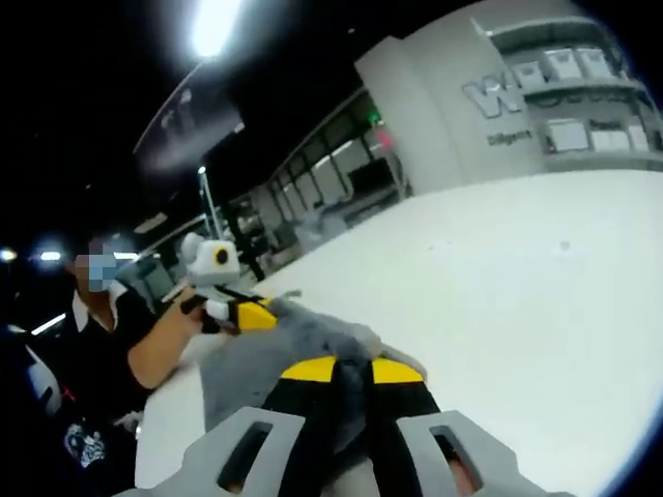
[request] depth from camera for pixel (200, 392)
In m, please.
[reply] 0.215
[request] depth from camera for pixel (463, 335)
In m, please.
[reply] 0.166
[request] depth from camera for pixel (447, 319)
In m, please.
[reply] 0.198
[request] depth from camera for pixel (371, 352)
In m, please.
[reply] 0.105
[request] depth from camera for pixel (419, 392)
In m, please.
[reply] 0.072
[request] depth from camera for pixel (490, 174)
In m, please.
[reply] 1.944
